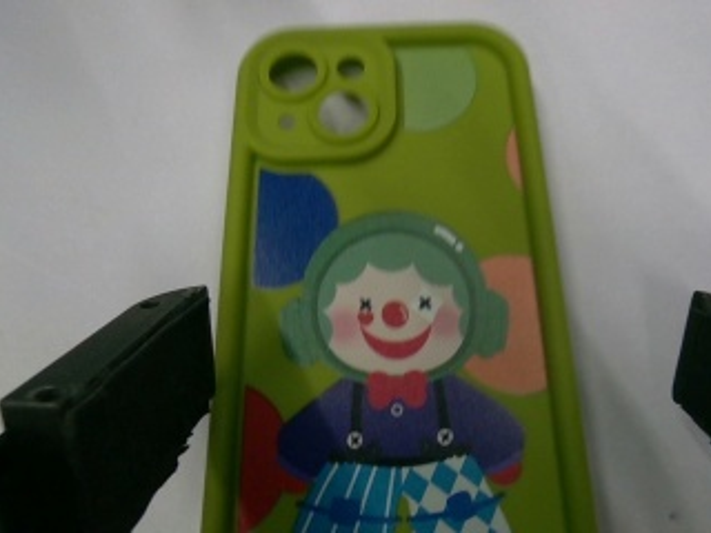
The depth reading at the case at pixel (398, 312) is 106 millimetres.
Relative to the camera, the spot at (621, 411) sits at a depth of 104 millimetres.
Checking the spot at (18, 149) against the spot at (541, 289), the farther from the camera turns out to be the spot at (18, 149).
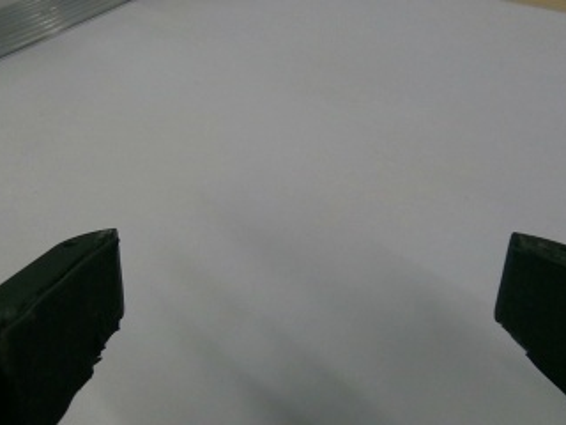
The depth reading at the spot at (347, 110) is 242 millimetres.
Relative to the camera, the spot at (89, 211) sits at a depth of 195 millimetres.
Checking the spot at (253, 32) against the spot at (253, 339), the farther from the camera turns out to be the spot at (253, 32).
